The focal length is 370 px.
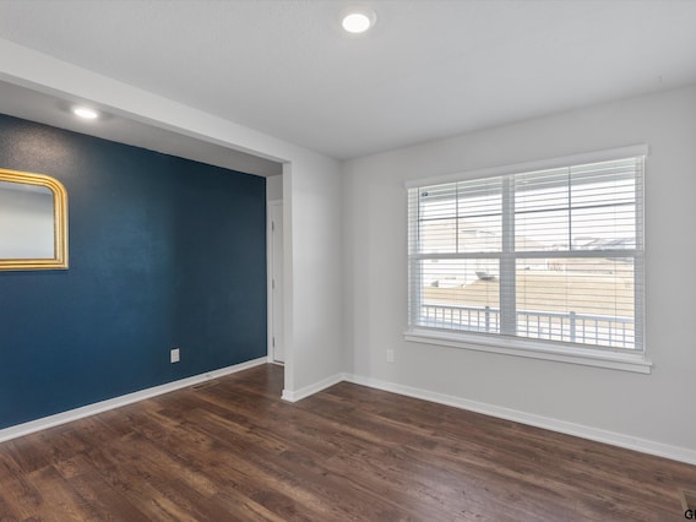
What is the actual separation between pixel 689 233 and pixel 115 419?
179 inches

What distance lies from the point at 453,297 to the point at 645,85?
6.75ft

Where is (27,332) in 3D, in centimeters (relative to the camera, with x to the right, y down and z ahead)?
(-256, 57, 299)

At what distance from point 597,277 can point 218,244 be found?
383 centimetres

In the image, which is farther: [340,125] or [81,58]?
[340,125]

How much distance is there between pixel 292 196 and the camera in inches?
144

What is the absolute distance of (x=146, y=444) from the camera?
276 centimetres

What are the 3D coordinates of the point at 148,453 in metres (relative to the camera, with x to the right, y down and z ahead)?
(-1.40, 1.35, 2.62)

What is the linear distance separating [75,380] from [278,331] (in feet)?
7.44

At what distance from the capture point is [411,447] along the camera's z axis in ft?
8.79

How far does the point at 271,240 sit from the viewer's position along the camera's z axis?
5.04 metres

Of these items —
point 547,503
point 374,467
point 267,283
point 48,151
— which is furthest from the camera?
point 267,283

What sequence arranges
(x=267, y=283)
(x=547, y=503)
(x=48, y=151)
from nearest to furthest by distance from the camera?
(x=547, y=503), (x=48, y=151), (x=267, y=283)

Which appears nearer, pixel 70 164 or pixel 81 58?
pixel 81 58

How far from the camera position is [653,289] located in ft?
8.38

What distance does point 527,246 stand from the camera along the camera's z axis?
307cm

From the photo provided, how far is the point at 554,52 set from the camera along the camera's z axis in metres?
2.03

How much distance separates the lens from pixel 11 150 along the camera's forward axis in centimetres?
291

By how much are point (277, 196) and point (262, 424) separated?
2917 mm

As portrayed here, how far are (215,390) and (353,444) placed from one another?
1.86 meters

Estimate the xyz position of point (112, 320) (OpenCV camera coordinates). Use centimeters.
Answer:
(-222, 56, 352)

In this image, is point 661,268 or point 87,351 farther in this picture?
point 87,351

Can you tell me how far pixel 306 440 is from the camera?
9.21 feet
